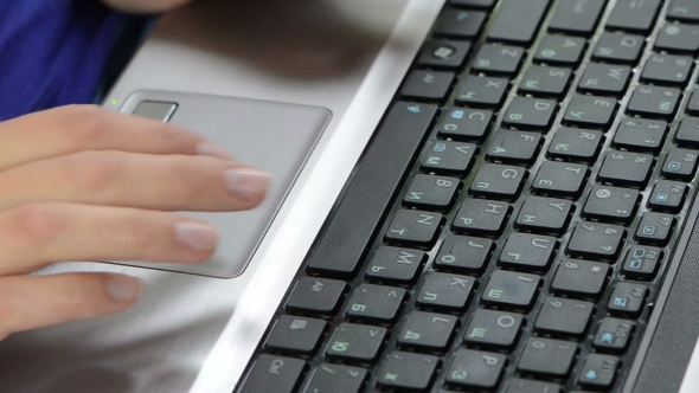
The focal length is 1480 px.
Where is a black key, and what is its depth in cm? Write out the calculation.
Position in the image: (380, 186)
Edge pixels: (325, 274), (418, 104)
Size in pixels = √((418 − 325)² + (274 − 104)²) = 194 px
Real size ≈ 6.9 cm
Depth = focal length × real size / size in pixels = 1480 × 6.9 / 194 = 52.6 cm
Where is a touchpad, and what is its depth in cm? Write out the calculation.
Position in the image: (249, 146)
Edge pixels: (235, 98), (244, 269)
Size in pixels = √((244 − 235)² + (269 − 98)²) = 171 px
Real size ≈ 6.5 cm
Depth = focal length × real size / size in pixels = 1480 × 6.5 / 171 = 56.3 cm
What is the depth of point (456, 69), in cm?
56.8
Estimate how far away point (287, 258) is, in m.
0.517
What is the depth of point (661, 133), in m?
0.523
